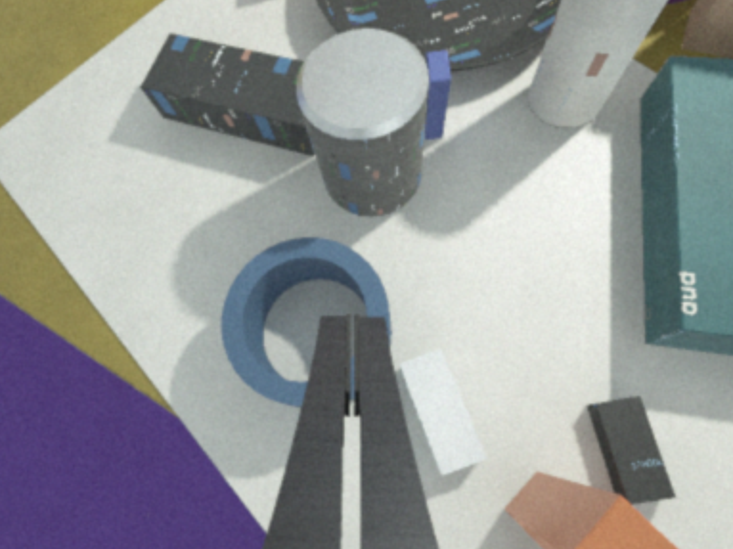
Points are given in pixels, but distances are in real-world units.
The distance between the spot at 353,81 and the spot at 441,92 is 82 millimeters.
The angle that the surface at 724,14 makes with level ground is 90 deg.
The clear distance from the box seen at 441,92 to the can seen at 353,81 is 12 millimeters.
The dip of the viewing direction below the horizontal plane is 72 deg.
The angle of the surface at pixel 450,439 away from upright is 90 deg.
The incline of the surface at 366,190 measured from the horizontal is 90 deg.
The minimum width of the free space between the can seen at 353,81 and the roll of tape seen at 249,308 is 38 millimeters.
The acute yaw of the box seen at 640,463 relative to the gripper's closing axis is 80 deg.
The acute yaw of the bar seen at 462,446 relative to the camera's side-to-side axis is 70 deg.
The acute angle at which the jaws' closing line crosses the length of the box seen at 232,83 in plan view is 19 deg.
